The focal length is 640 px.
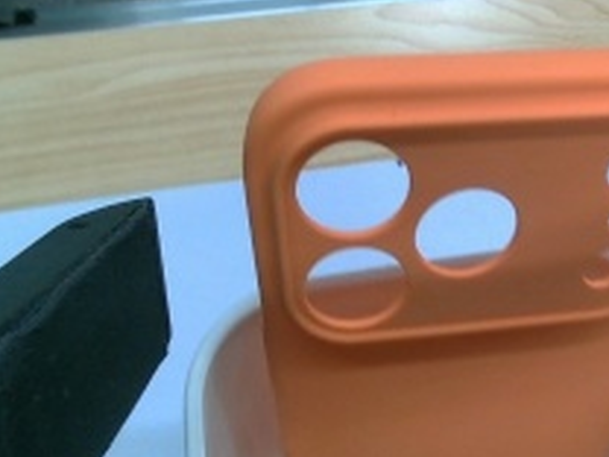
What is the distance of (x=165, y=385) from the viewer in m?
0.22

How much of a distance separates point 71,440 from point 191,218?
17.4cm

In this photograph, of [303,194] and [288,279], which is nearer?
[288,279]

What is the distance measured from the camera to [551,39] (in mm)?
298

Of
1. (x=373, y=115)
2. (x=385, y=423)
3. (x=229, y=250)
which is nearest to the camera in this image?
(x=373, y=115)

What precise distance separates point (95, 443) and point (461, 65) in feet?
0.22

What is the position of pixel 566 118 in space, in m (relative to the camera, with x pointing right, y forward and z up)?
(0.038, 0.087, 0.016)

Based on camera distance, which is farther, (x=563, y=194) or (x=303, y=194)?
(x=303, y=194)

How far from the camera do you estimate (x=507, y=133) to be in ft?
0.29

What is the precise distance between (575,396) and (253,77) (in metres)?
0.21

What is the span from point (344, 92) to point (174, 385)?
160 millimetres

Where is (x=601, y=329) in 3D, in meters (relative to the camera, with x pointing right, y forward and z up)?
(0.057, 0.114, -0.019)

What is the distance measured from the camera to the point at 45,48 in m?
0.31

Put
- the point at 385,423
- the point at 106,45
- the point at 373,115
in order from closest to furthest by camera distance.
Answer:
the point at 373,115
the point at 385,423
the point at 106,45

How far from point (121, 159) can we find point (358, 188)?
10.4cm

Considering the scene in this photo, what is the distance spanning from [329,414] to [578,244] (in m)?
0.06

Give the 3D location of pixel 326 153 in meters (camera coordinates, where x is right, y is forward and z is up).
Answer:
(0.010, 0.267, 0.031)

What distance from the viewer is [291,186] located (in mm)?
93

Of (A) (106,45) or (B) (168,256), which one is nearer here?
(B) (168,256)

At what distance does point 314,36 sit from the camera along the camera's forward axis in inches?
12.03

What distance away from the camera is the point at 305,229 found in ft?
0.32

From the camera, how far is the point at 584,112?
0.284 feet

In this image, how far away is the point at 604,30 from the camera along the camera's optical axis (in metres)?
0.30
